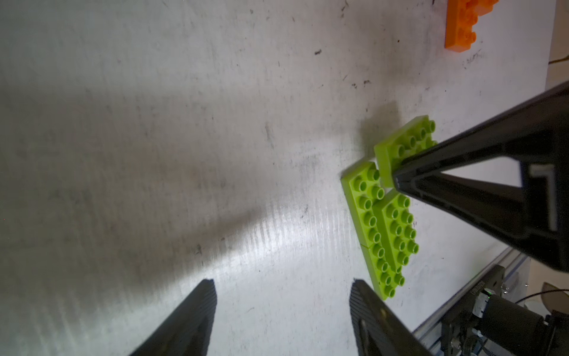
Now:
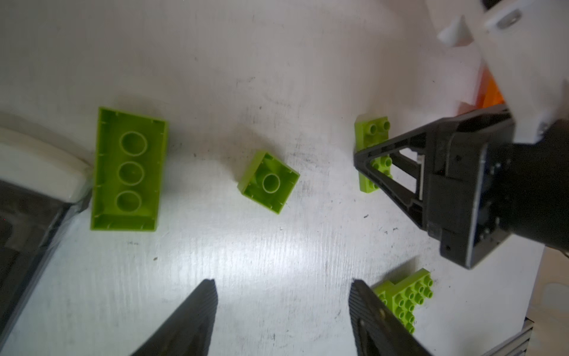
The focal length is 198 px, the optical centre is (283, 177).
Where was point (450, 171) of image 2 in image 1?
moved
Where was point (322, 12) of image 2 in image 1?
out of view
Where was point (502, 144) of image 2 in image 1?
moved
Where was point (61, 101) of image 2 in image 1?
out of view
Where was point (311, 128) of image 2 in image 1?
out of view
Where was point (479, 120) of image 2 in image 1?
moved
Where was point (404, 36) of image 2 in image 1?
out of view
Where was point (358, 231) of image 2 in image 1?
[310, 76]
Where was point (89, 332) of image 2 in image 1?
out of view
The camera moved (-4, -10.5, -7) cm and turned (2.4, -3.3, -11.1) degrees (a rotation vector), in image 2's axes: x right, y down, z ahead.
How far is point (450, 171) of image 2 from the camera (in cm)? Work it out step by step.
Match in image 1: it moved, so can't triangulate
Depth by eye ≈ 11.2 cm
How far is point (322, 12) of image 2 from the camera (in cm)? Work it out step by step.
Match in image 1: out of view, so can't triangulate
Depth by eye ≈ 15.3 cm
